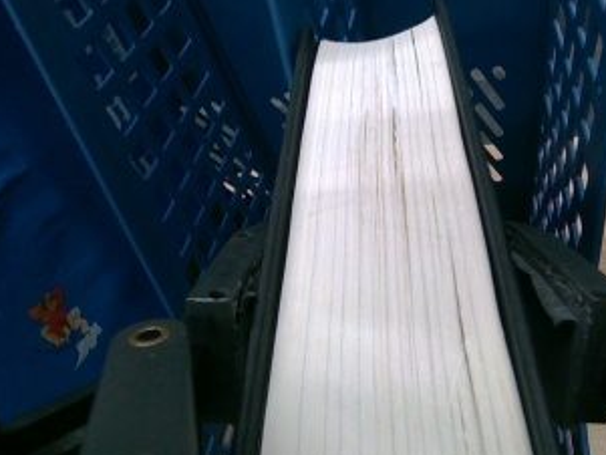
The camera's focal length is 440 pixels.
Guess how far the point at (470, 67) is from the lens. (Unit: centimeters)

21.2

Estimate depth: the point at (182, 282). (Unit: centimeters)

20.3

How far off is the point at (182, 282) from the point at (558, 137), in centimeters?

17.3

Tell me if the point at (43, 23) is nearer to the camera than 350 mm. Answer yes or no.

Yes

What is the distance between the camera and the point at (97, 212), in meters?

0.210

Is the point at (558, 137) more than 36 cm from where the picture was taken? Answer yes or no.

No

